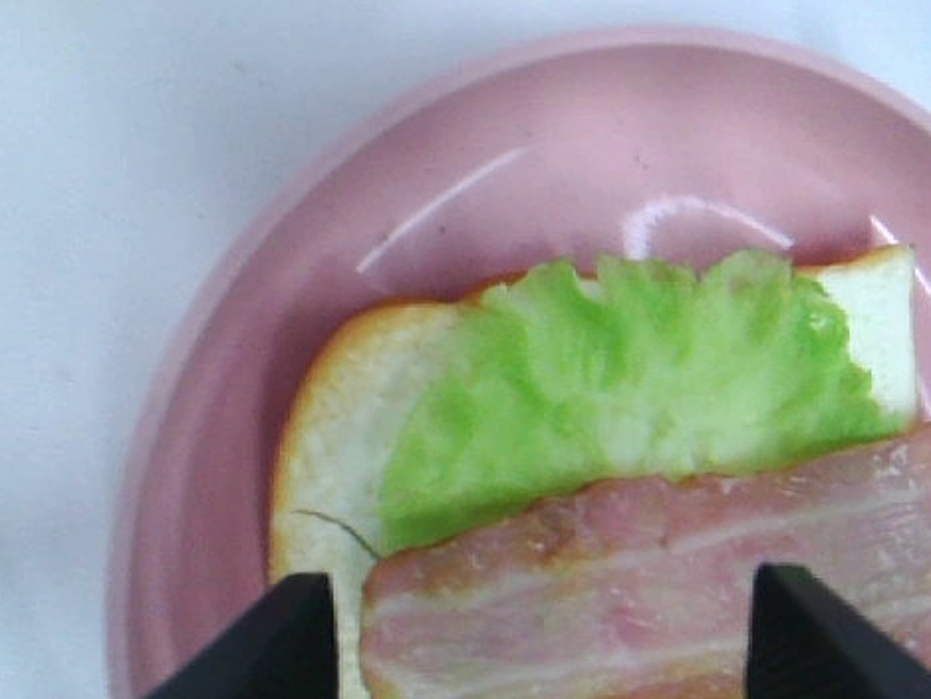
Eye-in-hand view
If x-coordinates increased from the right edge toward the left edge, would the lettuce leaf @ 648,366 have a lower x-coordinate than the white bread slice @ 382,356?
A. no B. yes

B. yes

After a horizontal flip (left swapped with right), which half of the image would the lettuce leaf @ 648,366 be in, left or right?
A. left B. right

A. left

